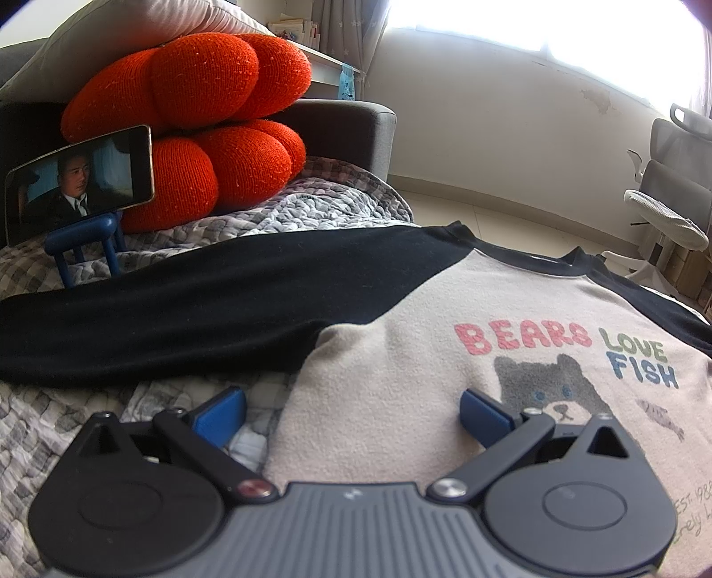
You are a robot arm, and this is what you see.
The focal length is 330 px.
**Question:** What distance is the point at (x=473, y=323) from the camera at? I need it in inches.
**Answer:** Roughly 7.7 in

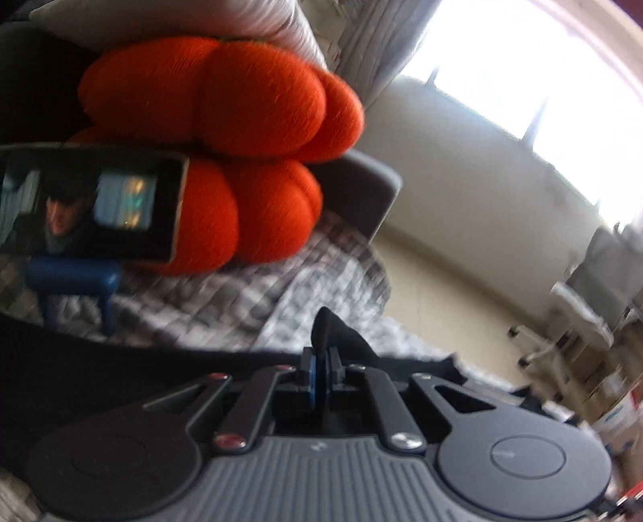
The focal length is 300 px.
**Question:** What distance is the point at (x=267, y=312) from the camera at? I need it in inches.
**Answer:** Roughly 10.6 in

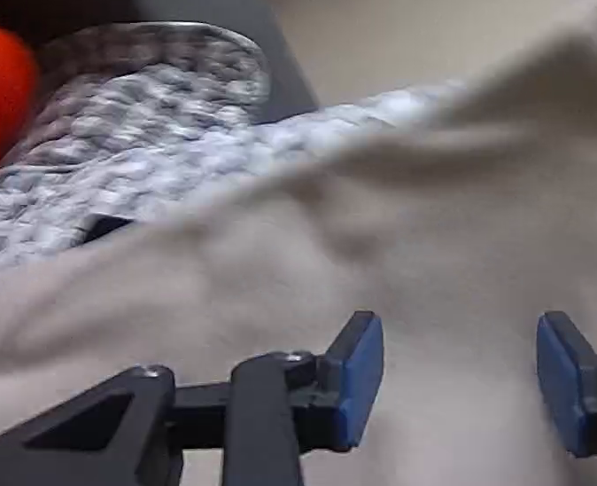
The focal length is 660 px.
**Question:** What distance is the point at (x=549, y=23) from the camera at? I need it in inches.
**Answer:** Roughly 39.9 in

